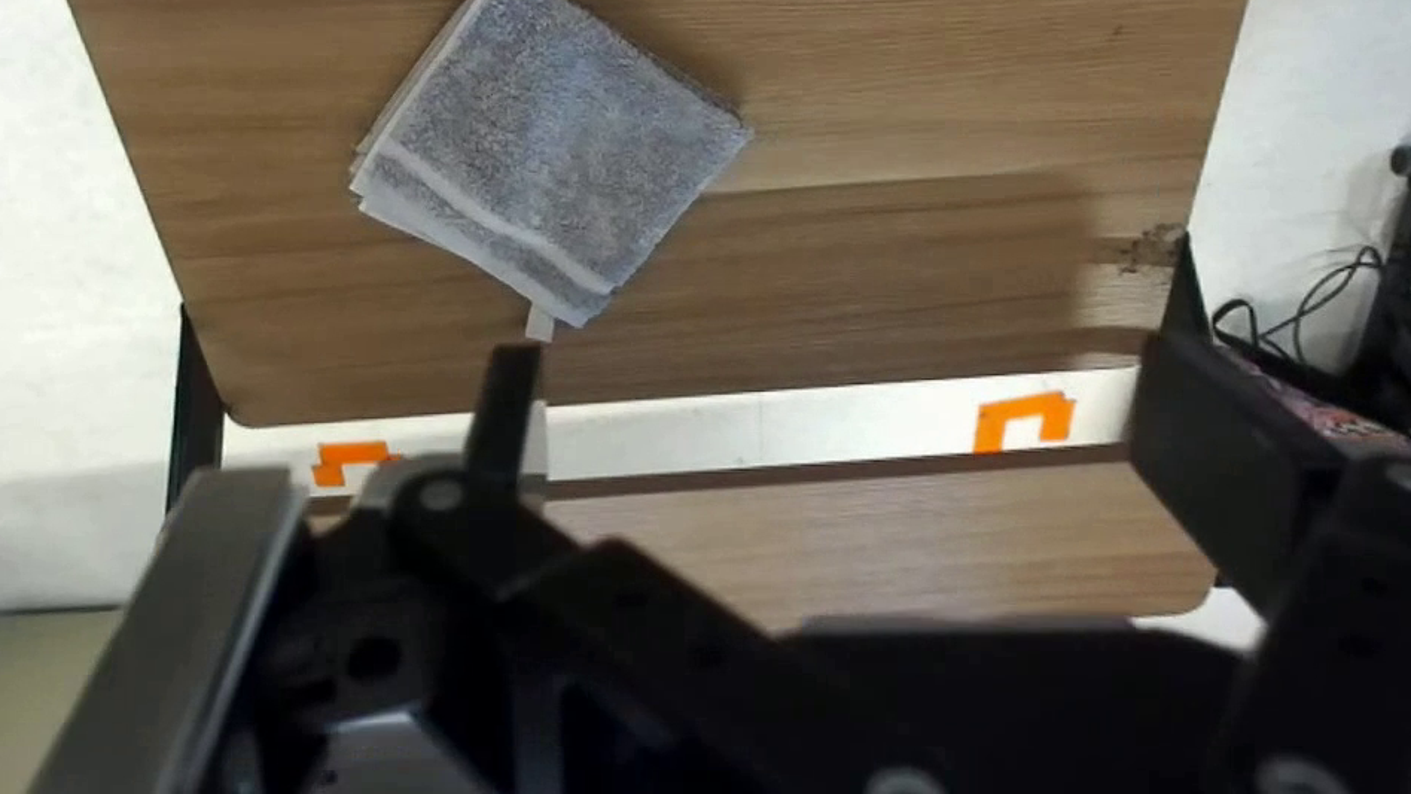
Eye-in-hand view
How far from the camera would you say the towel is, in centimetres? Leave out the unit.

58.4

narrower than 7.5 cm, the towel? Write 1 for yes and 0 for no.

0

